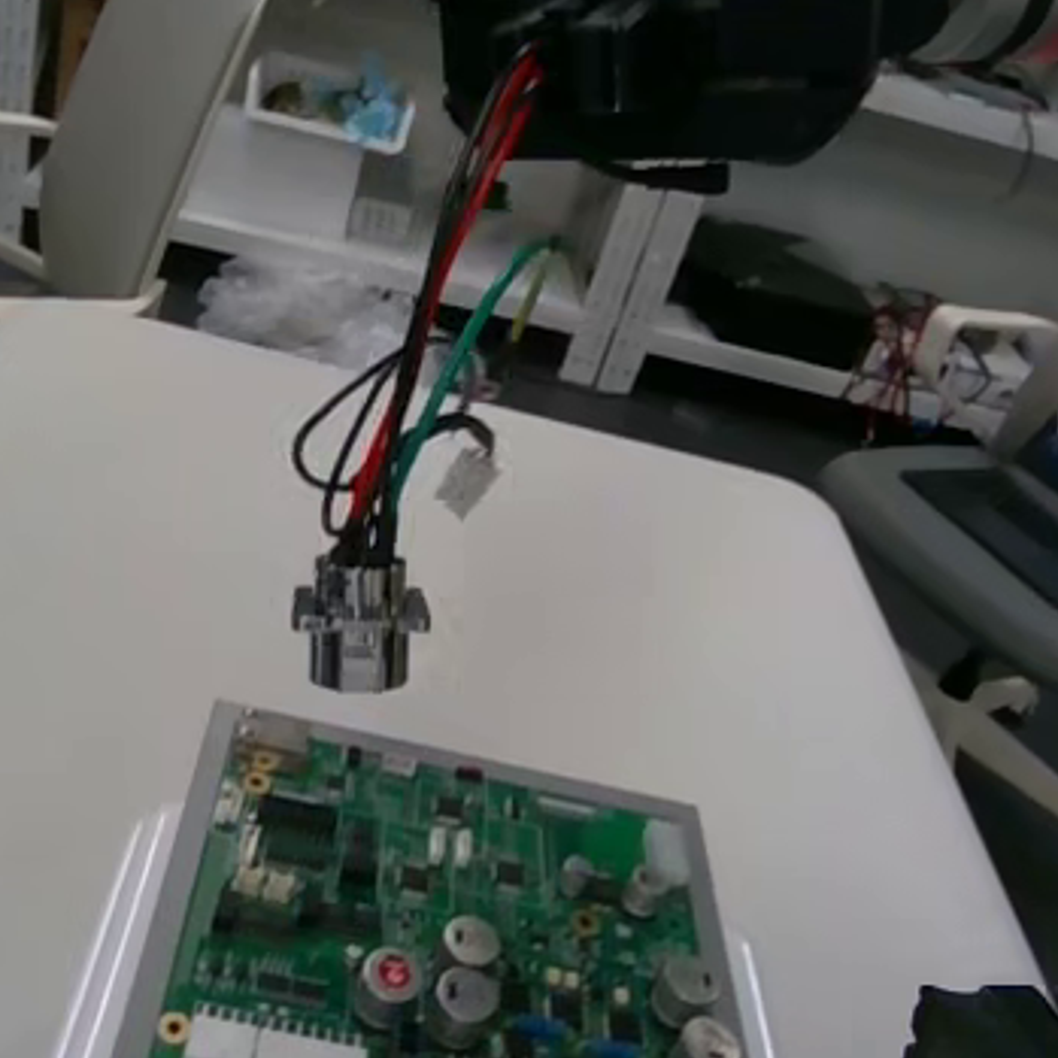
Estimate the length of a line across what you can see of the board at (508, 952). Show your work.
True size: about 17.1 cm
Edges: (192, 887), (717, 996)
Size in pixels = sqrt((717 - 192)^2 + (996 - 887)^2) = 536 px
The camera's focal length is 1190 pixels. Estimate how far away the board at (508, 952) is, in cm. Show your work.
Distance from the camera = focal length * true size / size in pixels = 1190 * 17.1 / 536 = 38.0 cm
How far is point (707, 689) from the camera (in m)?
0.795
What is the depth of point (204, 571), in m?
0.770
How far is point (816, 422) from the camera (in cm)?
322.5
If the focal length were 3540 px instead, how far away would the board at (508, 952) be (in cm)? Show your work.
Distance from the camera = focal length * true size / size in pixels = 3540 * 17.1 / 536 = 112.9 cm
